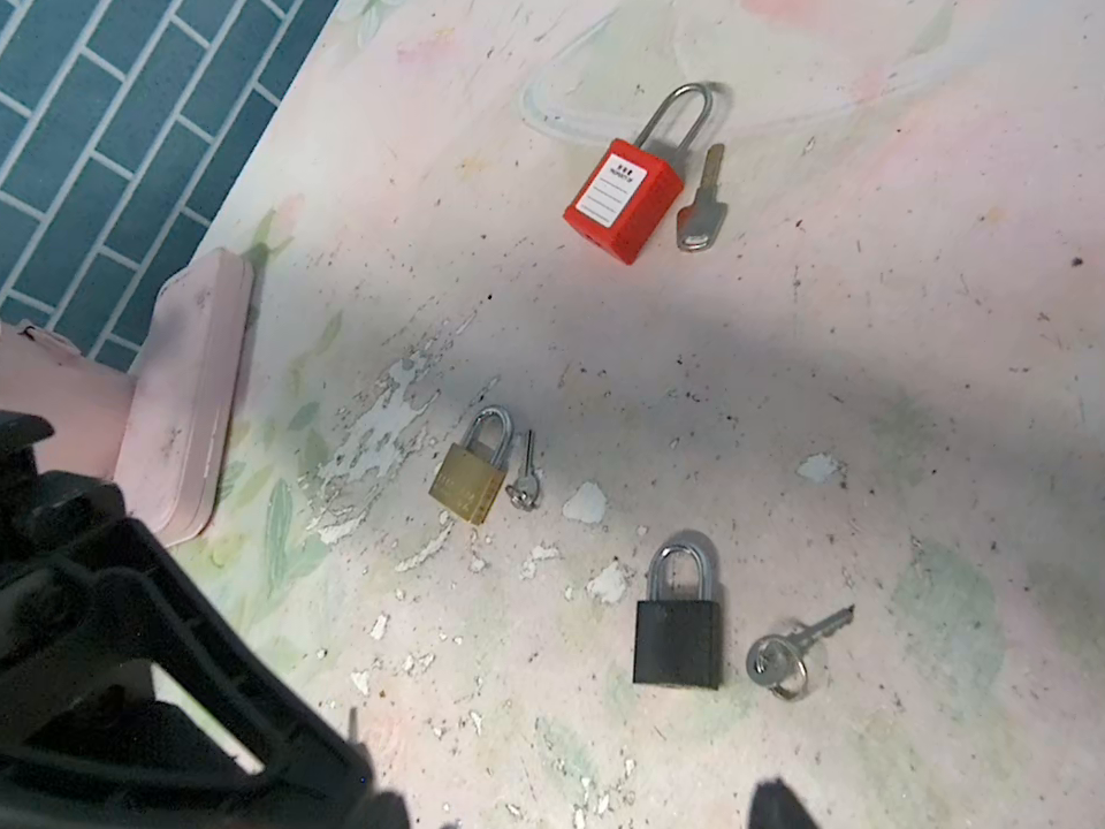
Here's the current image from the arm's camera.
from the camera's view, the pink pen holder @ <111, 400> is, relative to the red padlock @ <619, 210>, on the left.
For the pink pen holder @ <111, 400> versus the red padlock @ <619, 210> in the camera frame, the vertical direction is down.
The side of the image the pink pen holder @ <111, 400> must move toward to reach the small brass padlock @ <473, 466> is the right.
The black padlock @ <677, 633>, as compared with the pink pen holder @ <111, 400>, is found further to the right in the image.
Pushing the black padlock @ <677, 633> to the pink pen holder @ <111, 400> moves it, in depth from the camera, farther
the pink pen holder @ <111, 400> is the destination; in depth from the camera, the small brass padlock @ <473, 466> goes farther
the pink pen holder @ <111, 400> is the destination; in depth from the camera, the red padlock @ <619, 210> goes farther
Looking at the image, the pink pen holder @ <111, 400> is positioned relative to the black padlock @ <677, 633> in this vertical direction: up.
